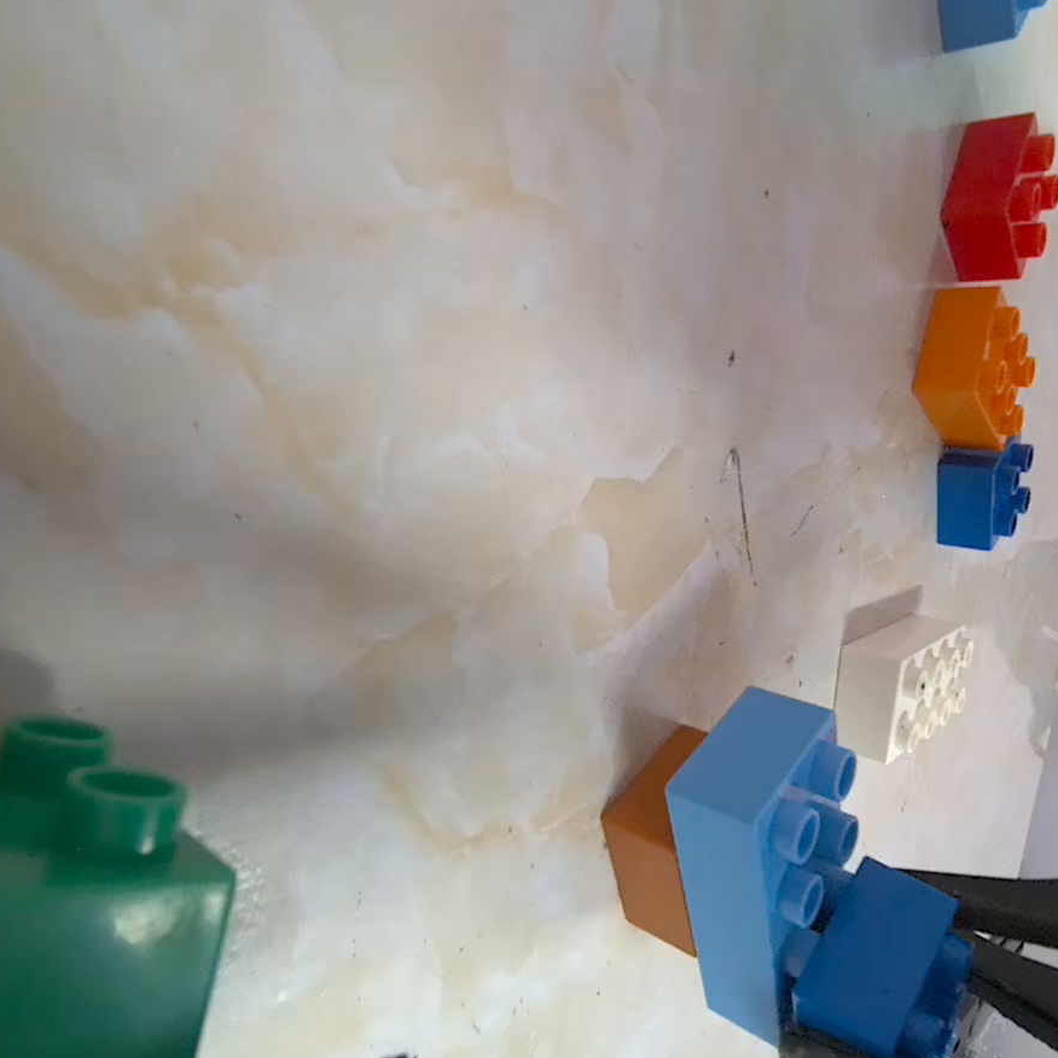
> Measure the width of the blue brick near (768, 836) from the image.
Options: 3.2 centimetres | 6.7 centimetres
3.2 centimetres
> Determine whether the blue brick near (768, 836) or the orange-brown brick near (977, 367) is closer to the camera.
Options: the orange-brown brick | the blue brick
the blue brick
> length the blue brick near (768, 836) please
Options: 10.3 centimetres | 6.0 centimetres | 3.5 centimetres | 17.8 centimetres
6.0 centimetres
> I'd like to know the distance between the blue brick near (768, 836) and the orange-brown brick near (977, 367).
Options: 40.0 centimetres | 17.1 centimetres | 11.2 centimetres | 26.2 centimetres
17.1 centimetres
